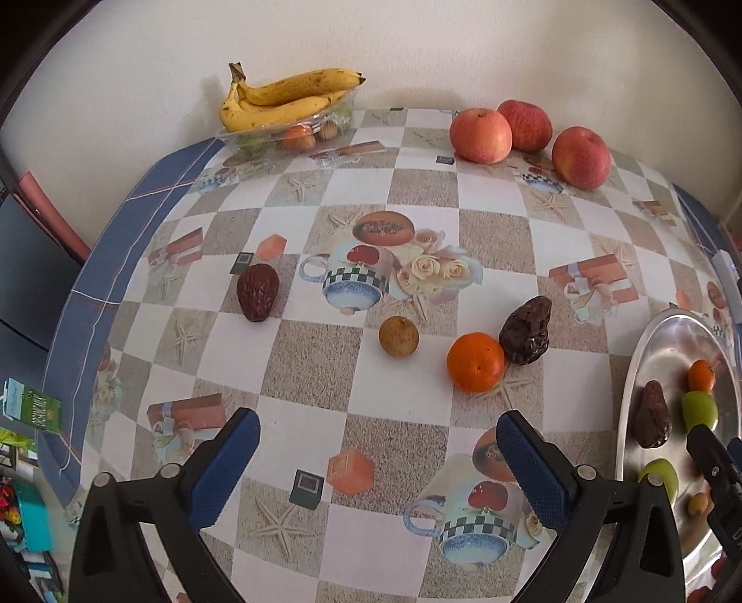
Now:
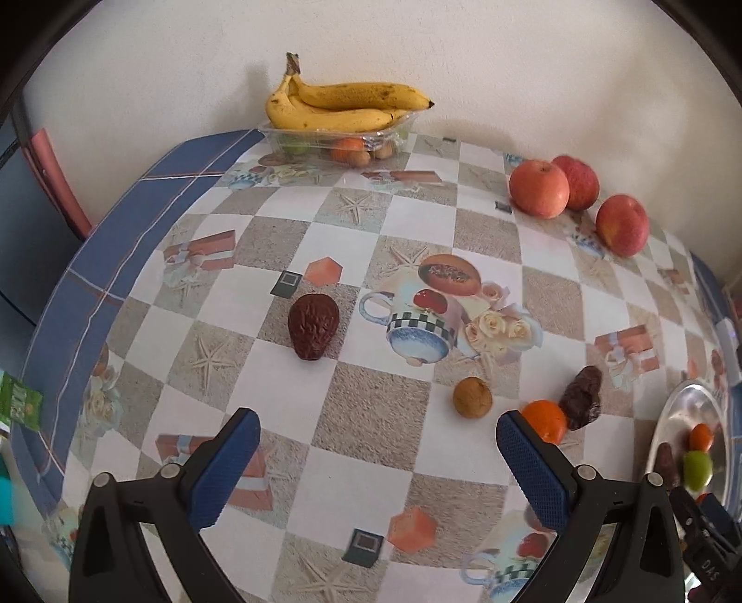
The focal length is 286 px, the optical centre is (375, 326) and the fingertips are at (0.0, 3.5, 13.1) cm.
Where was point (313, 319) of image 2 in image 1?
[252, 284]
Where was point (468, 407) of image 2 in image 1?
[390, 345]
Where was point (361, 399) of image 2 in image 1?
[300, 349]
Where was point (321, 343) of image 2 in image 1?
[261, 304]
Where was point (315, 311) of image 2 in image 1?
[253, 277]
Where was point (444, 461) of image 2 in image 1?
[378, 401]
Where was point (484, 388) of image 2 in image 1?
[406, 325]
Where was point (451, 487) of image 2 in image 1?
[386, 427]
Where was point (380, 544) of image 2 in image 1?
[322, 486]
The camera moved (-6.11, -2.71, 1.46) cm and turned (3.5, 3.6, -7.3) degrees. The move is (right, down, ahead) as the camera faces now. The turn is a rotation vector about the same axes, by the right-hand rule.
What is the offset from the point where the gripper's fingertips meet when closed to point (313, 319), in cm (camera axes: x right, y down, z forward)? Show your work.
Match in image 1: (252, 284)
Lens distortion: too large to triangulate
Estimated depth ≈ 18.2 cm
Right of the camera = (x − centre x) × depth / focal length = (313 − 375) × 18.2 / 286 = -3.9 cm
Down from the camera = (y − centre y) × depth / focal length = (319 − 326) × 18.2 / 286 = -0.4 cm
Offset = (right, down, depth) − fingertips = (-3.9, -0.4, 18.2) − (0.0, 3.5, 13.1) = (-3.9, -3.9, 5.1) cm
Between the fingers? no
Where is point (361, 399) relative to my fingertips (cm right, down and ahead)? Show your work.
Match in image 1: (300, 349)
Lens distortion: small
Without the rotation = (300, 349) rotated by (-3.5, -3.6, 7.3) degrees = (276, 356)
Shift in x = 276 − 361 = -85 px
Pixels from centre = 276 − 375 = -99 px
Depth = (focal length × move right − pixels from centre × move ahead) / shift = (286 × (-6.11) − (-99) × 1.46) / (-85) = (-1747.46 − (-144.54)) / (-85) = -1602.92 / (-85) = 18.9 cm
Right of the camera = (x − centre x) × depth / focal length = (361 − 375) × 18.9 / 286 = -0.9 cm
Down from the camera = (y − centre y) × depth / focal length = (399 − 326) × 18.9 / 286 = 4.8 cm
Offset = (right, down, depth) − fingertips = (-0.9, 4.8, 18.9) − (0.0, 3.5, 13.1) = (-0.9, 1.3, 5.8) cm
Between the fingers? no
